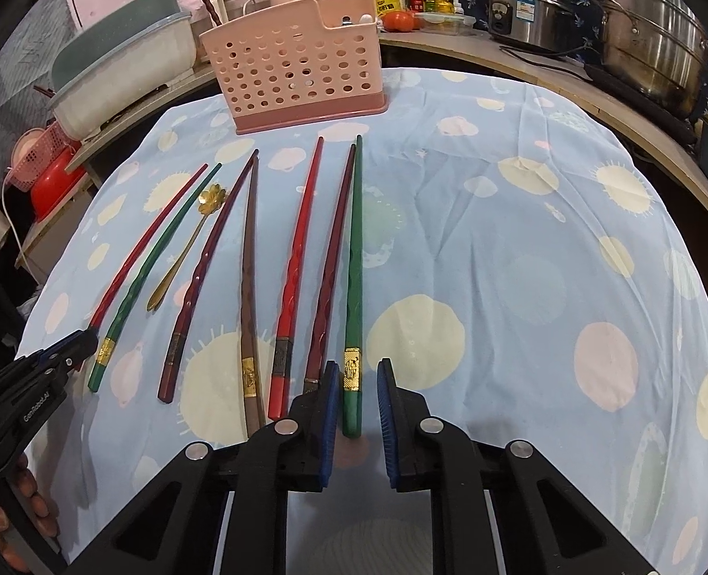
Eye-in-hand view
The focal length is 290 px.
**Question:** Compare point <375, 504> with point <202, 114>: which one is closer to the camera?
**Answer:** point <375, 504>

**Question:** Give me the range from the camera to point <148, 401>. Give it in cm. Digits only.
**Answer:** 12.8

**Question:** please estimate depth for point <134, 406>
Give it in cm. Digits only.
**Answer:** 12.6

